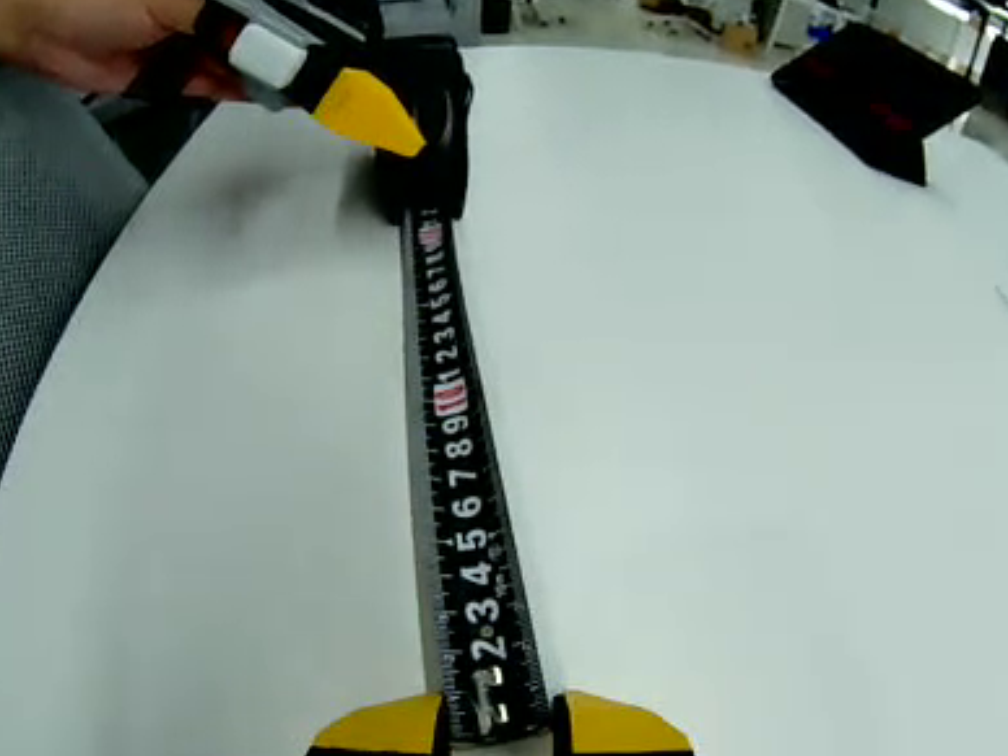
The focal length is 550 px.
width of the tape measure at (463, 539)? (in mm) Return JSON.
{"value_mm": 25}

